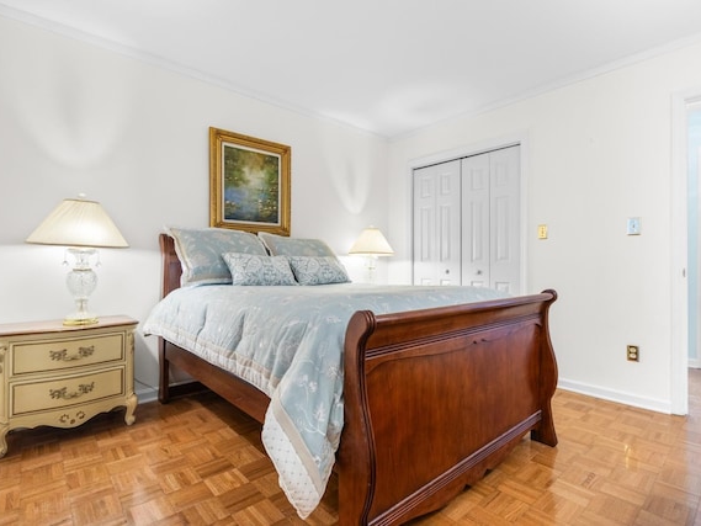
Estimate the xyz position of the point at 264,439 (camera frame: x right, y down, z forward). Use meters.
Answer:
(-0.26, 0.53, 1.12)

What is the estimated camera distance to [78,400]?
2026 mm

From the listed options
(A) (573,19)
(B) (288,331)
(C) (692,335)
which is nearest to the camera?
(B) (288,331)

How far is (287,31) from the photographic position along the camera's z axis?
2.35m

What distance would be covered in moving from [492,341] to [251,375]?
3.37 feet

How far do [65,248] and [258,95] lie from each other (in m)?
1.86

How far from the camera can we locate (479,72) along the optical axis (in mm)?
2801

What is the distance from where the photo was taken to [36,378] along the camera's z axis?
1925 mm

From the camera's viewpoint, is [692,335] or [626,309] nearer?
[626,309]

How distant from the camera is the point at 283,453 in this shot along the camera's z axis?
1.09 meters

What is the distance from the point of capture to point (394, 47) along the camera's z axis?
98.2 inches

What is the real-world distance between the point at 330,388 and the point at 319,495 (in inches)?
11.5

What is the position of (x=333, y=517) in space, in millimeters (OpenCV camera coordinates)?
(-63, 944, 1384)

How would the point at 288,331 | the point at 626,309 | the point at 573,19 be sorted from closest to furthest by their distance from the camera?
the point at 288,331 → the point at 573,19 → the point at 626,309

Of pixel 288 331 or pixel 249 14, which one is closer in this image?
pixel 288 331

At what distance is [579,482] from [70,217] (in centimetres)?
282

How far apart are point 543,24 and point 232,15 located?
6.08 feet

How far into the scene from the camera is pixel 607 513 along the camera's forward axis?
1388 millimetres

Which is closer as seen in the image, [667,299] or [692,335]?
[667,299]

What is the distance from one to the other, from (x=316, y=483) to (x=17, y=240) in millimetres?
2277

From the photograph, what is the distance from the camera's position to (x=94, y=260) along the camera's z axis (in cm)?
244

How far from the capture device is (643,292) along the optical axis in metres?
2.49

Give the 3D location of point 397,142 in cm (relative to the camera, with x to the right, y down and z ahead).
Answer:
(54, -139, 429)
